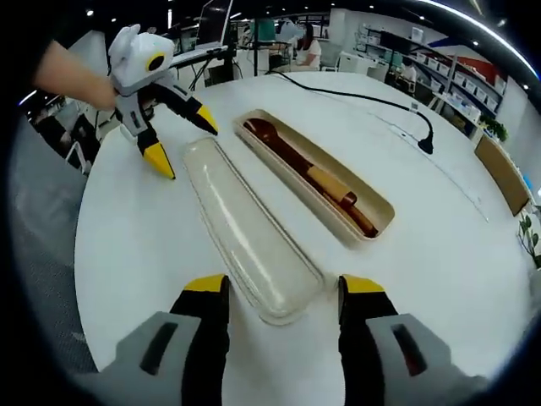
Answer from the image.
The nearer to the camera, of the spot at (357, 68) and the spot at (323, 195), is the spot at (323, 195).
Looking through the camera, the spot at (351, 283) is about 8.9 centimeters away.
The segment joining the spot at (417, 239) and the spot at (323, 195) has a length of 11.8 centimeters.
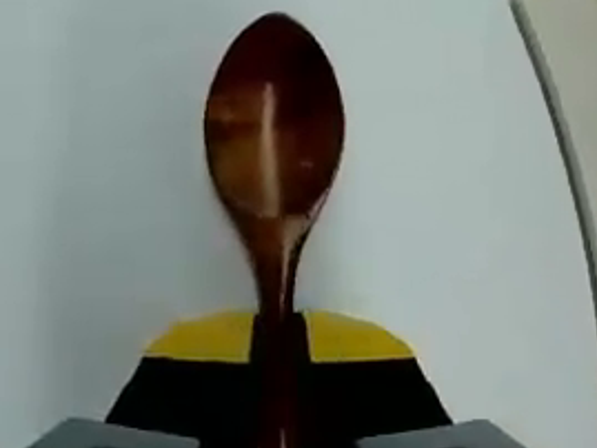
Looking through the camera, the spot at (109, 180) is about 13.8 centimeters away.
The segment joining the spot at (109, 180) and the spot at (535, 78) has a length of 15.2 centimeters.
